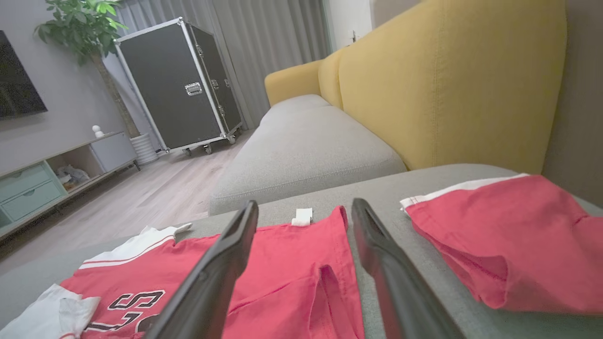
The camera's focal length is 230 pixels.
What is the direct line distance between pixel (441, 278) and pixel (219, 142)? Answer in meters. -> 3.08
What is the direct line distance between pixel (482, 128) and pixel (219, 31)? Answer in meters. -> 3.60
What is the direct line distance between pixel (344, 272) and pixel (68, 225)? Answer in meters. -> 2.32
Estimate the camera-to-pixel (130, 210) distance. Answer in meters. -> 1.65
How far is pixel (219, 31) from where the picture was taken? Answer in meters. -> 3.09
